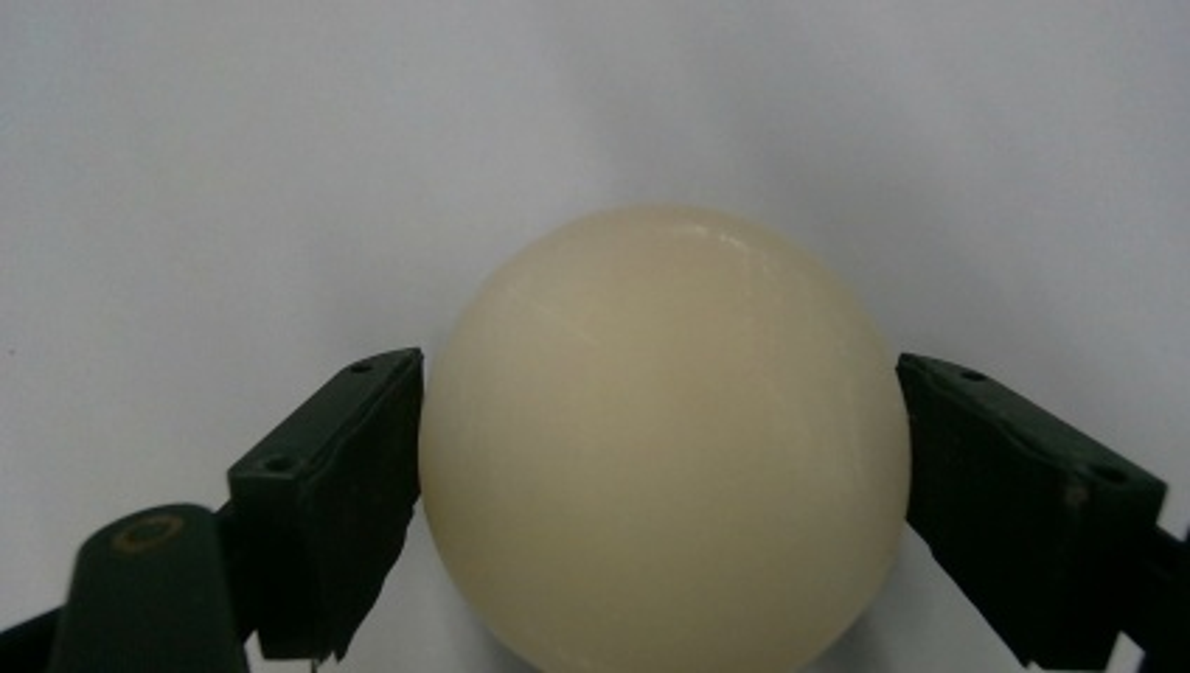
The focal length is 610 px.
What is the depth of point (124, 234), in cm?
11.4
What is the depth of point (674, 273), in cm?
7.4
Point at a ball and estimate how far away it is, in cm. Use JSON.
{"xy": [666, 427], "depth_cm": 7.0}
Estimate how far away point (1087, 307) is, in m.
0.110
